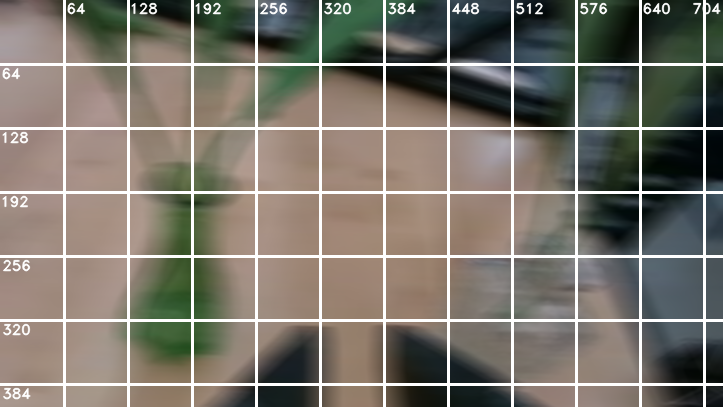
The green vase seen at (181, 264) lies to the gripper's left.
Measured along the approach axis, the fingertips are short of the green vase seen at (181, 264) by 7.1 inches.
